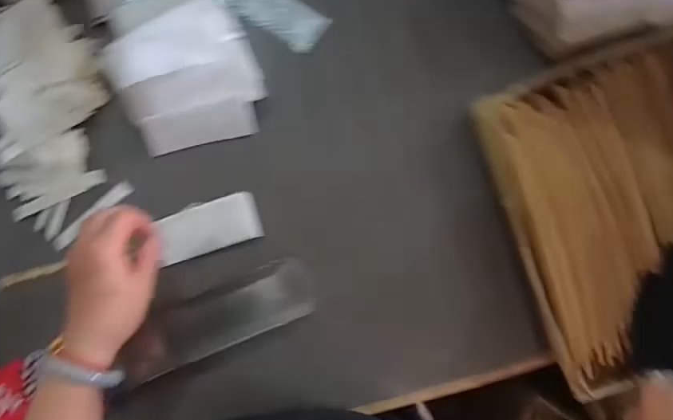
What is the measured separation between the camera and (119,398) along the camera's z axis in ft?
1.339

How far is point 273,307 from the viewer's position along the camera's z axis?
16.81 inches

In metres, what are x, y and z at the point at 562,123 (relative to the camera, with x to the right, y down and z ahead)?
(0.212, -0.086, 0.421)

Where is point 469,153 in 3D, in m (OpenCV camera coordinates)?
(0.124, -0.054, 0.443)

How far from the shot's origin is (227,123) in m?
0.430

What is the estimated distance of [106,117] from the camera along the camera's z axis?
443mm

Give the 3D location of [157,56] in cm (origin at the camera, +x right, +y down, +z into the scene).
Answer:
(-14.7, -13.6, 38.7)

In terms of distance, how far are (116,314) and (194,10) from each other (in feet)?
0.898

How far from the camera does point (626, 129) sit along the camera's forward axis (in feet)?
1.345

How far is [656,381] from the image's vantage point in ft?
1.072

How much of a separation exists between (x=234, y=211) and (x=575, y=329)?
1.091ft

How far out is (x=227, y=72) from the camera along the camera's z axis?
0.421 m

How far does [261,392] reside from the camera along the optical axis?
0.418 meters

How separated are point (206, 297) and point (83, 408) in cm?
15.1

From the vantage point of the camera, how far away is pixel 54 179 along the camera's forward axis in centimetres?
41.9
